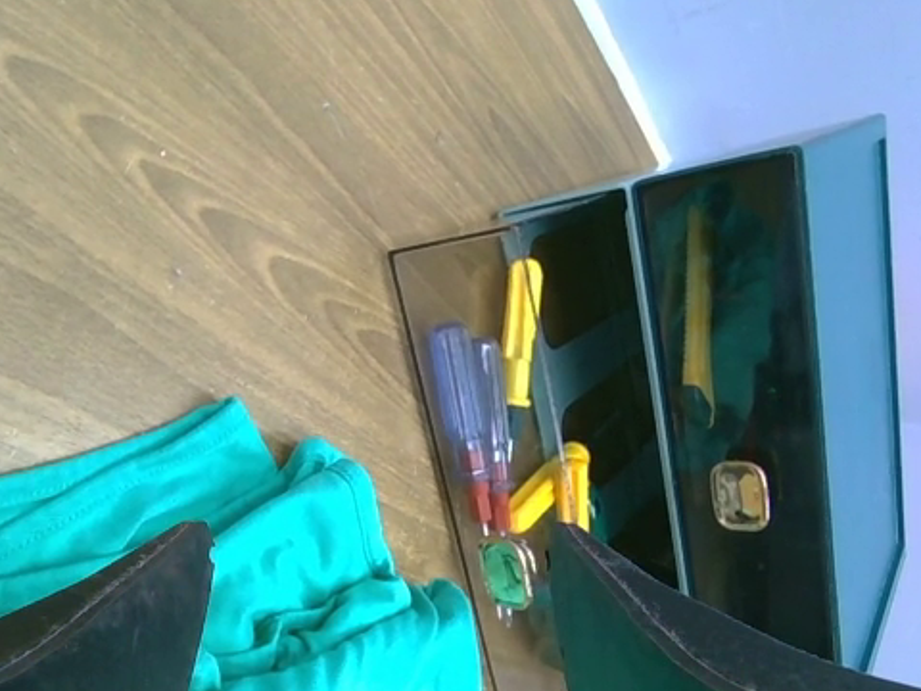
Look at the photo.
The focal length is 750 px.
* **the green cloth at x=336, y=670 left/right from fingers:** left: 2 cm
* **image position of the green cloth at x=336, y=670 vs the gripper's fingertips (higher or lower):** lower
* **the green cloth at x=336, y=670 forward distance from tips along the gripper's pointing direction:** 3 cm
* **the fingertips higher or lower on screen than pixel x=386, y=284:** lower
